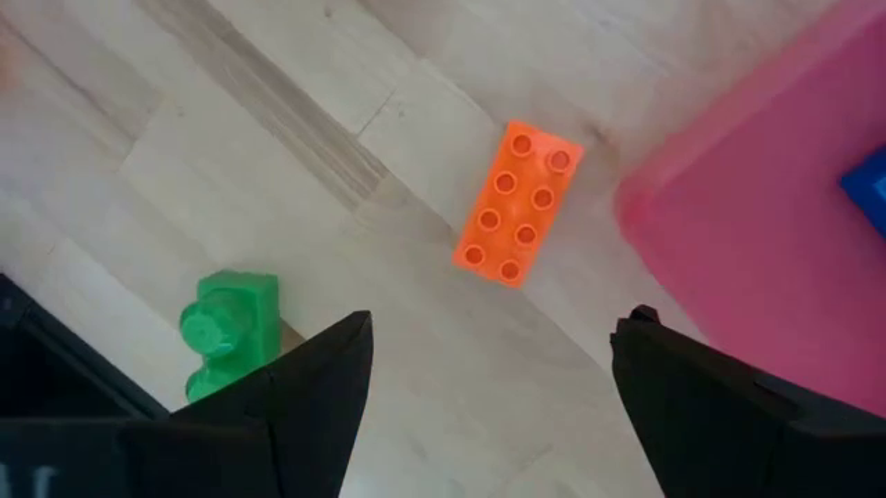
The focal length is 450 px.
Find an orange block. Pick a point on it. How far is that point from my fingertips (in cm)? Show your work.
Where the fingertips would meet: at (487, 327), depth ≈ 10.9 cm
Orange block: at (536, 159), depth ≈ 17.6 cm
Forward = object depth - fingertip depth = 17.6 - 10.9 = 6.7 cm
Right of the fingertips ≈ 2.6 cm
Down from the fingertips ≈ -5.4 cm
Distance = √(forward² + right² + down²) = √(6.7² + 2.6² + (-5.4)²) = 9.0 cm
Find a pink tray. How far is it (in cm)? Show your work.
Position in the image: (749, 233)
Edge pixels: (616, 208), (856, 208)
Size in the image = 856 - 616 = 240 px
Actual size ≈ 9.7 cm
Distance from the camera = focal length × actual size / size in the image = 450 × 9.7 / 240 = 18.2 cm
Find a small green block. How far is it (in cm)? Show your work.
Position in the image: (229, 324)
Edge pixels: (184, 338), (280, 332)
Size in the image = √((280 - 184)² + (338 - 332)²) = 96 px
Actual size ≈ 4.3 cm
Distance from the camera = focal length × actual size / size in the image = 450 × 4.3 / 96 = 20.2 cm
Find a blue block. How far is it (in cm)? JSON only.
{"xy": [863, 181], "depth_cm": 17.1}
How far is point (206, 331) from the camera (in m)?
0.191
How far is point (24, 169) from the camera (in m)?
0.222
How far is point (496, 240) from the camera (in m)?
0.185
